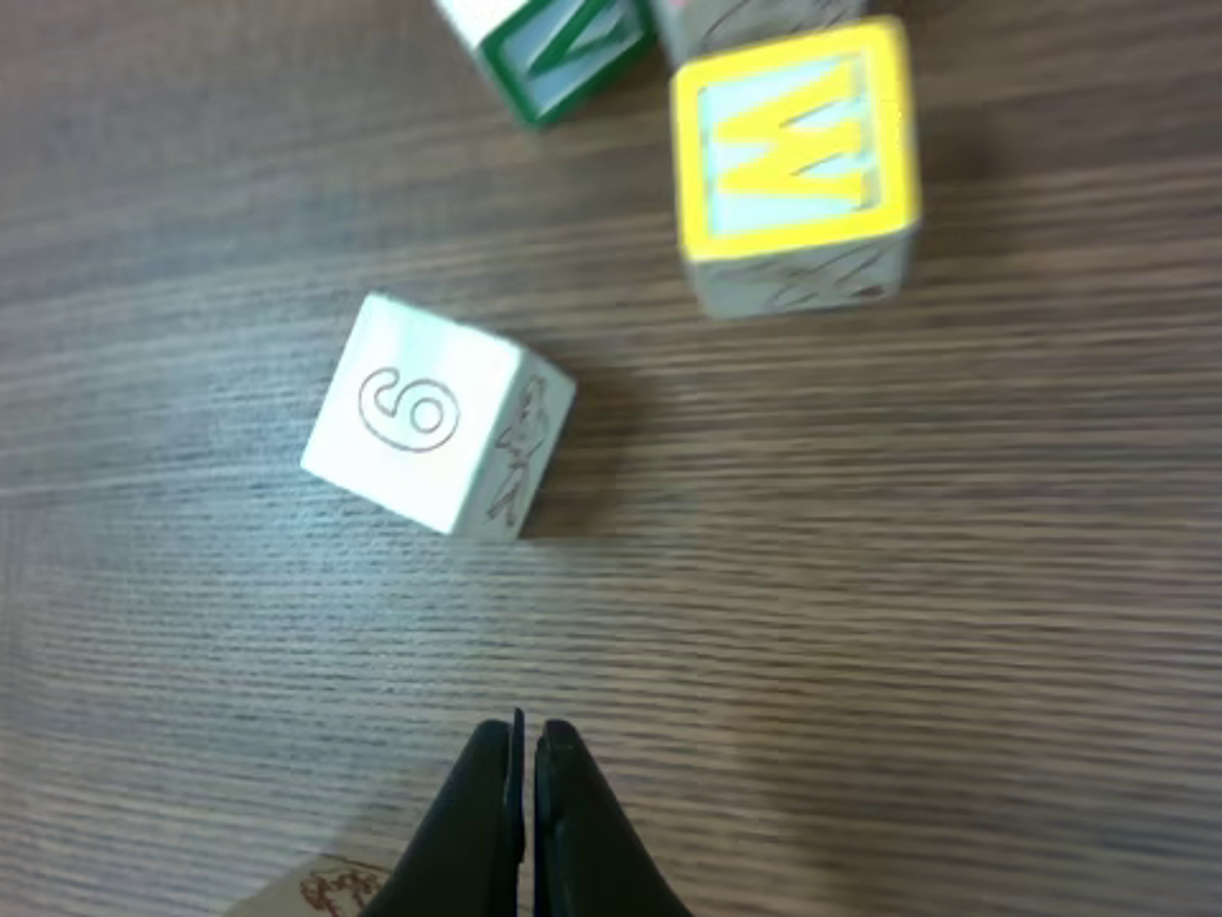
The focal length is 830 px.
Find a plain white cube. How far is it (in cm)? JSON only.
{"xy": [446, 398], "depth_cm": 12.4}
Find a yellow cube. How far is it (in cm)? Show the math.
Position in the image: (798, 164)
Edges: (679, 181), (915, 156)
Apparent size = sqrt((915 - 679)^2 + (181 - 156)^2) = 237 px
True size: about 3.0 cm
Distance = focal length * true size / apparent size = 830 * 3.0 / 237 = 10.5 cm
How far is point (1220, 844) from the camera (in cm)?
11.2
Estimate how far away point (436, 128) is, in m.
0.167
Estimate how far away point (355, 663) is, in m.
0.158
